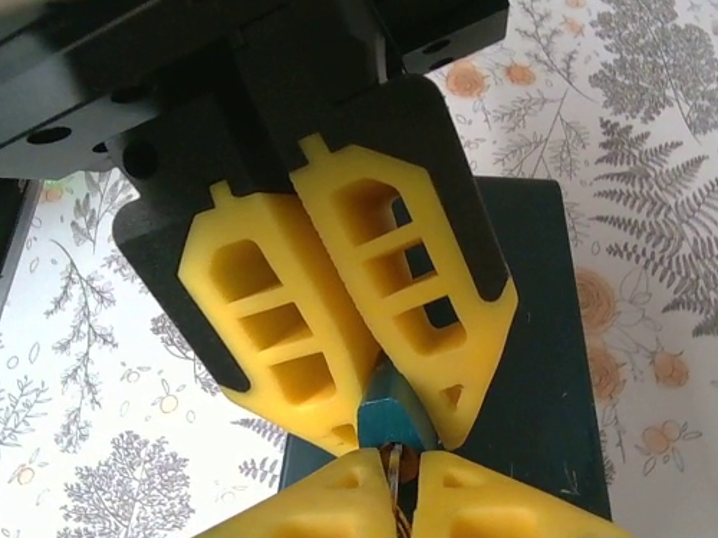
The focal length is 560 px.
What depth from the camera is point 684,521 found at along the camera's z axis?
246 mm

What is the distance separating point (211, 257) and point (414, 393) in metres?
0.044

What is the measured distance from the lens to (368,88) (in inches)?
3.28

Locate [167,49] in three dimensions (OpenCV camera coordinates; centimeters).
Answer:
(-2.9, -3.3, 8.5)

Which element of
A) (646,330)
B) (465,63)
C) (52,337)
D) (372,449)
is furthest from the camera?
(465,63)

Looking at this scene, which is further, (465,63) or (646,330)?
(465,63)

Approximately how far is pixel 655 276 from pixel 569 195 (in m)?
0.069

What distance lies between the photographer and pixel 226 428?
0.283 m

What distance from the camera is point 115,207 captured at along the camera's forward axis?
1.161ft

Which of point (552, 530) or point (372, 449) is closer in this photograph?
point (552, 530)

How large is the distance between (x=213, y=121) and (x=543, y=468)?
0.114 m

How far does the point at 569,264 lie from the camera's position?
170mm

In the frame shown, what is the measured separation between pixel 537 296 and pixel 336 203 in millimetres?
94

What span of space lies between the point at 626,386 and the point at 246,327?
24.1 cm

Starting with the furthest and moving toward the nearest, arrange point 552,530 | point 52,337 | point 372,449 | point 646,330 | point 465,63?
point 465,63, point 52,337, point 646,330, point 372,449, point 552,530

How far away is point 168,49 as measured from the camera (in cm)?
8.5

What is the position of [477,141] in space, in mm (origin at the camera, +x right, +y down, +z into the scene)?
(77, -83, 361)

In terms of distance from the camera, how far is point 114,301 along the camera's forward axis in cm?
32.2

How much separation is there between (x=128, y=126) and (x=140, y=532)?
23.1cm

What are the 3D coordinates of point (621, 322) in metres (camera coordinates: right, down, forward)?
(0.142, 0.029, 0.294)

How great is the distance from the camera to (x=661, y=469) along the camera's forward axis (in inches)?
10.14

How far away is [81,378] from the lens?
301 millimetres

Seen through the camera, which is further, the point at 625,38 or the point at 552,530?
the point at 625,38
